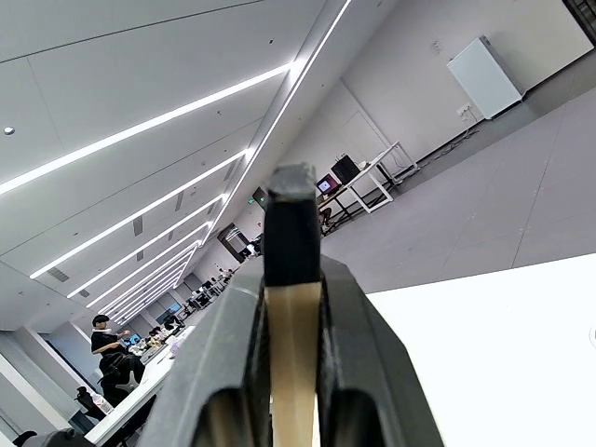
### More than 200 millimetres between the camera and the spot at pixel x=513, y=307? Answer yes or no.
Yes

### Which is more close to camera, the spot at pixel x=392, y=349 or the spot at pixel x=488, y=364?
The spot at pixel x=392, y=349

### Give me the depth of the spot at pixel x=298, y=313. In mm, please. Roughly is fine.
Roughly 70 millimetres

